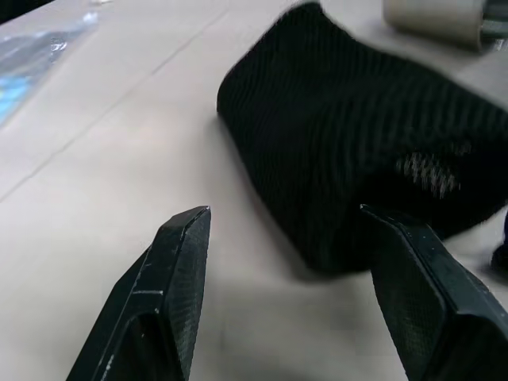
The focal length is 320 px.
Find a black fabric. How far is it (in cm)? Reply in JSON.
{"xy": [339, 125], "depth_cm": 8.7}
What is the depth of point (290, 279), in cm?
10.4
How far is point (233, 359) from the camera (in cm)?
9.1
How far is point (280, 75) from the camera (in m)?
0.15
